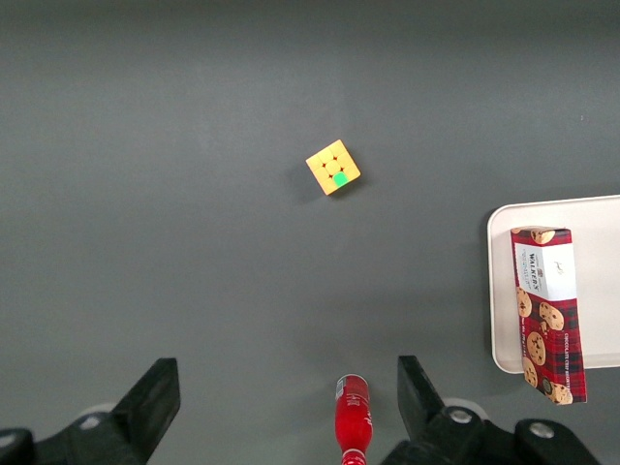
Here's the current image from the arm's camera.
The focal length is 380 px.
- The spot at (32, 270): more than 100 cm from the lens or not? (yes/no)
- no
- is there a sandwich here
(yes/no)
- no
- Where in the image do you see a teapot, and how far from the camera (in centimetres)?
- I don't see a teapot.
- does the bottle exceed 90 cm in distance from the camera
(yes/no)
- no
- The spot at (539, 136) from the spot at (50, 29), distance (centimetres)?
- 74.0 cm
